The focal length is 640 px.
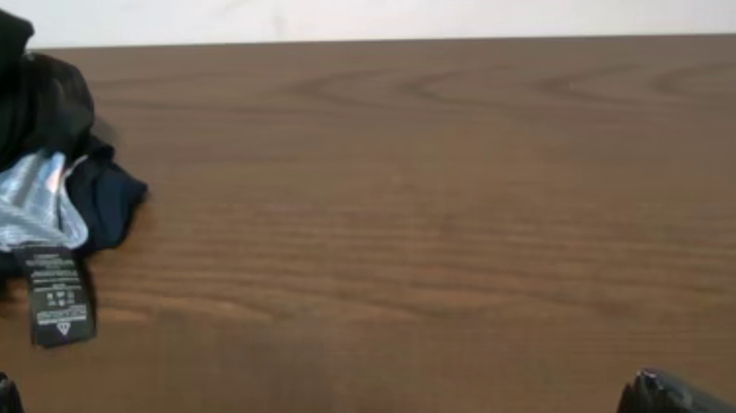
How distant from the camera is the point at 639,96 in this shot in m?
0.511

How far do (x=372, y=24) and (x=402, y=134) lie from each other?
0.583 ft

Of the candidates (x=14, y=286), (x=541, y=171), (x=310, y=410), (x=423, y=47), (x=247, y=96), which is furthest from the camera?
(x=423, y=47)

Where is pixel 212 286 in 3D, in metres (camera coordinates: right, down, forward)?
(-0.083, 0.042, 0.333)

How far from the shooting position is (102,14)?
0.573 metres

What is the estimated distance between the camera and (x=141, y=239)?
0.363m

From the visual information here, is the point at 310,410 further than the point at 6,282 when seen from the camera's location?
No

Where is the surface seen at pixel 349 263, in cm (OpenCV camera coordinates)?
(-1.1, 3.1, 35.0)

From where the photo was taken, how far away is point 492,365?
29.7 cm

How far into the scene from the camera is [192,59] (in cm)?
56.3

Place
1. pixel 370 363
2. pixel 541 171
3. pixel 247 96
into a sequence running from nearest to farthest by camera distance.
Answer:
pixel 370 363 < pixel 541 171 < pixel 247 96

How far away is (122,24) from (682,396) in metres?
0.598

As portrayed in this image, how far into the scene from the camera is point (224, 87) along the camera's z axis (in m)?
0.520

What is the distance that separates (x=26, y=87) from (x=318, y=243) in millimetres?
187

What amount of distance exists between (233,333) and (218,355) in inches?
0.55

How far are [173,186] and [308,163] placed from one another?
0.297 ft

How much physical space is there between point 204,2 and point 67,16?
132mm

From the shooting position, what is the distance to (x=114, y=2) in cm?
56.8

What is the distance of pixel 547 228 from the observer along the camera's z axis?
1.242ft

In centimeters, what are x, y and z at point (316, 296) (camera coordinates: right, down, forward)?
(-2.8, 4.6, 33.0)

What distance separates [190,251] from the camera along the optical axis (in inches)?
13.95

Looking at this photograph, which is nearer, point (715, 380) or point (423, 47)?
point (715, 380)

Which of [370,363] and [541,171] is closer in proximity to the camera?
[370,363]
